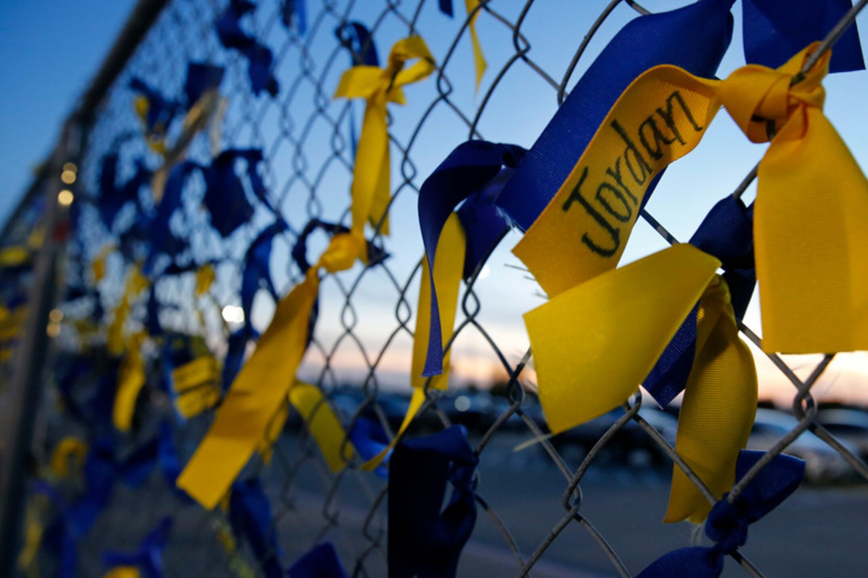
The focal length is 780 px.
Estimate the ribbon tied to fence at (x=377, y=133)'s real width, not how big it looks in the image.
1: 3.3 cm
2: 2.1 cm

1

i need the depth for the blue ribbon at (x=697, y=47)
1: 43.3 cm
2: 77.4 cm
3: 24.2 cm

3

Please report the distance between the lens and the yellow ribbon at (x=788, y=202).
1: 20.4 cm
2: 14.1 cm

1

What is the depth value of the ribbon tied to fence at (x=377, y=133)?
1: 87.0 cm
2: 9.2 cm
3: 41.1 cm
4: 19.4 cm

3

